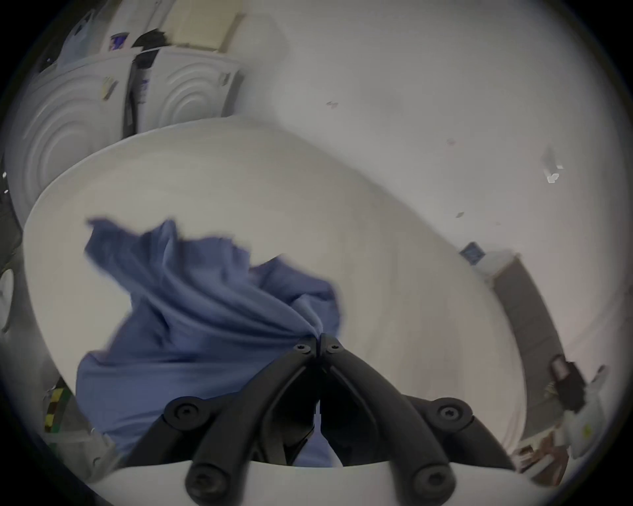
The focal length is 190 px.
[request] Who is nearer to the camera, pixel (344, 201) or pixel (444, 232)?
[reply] pixel (344, 201)
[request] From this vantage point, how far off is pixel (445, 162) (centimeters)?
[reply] 79.0
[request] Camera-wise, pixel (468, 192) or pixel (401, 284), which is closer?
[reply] pixel (401, 284)
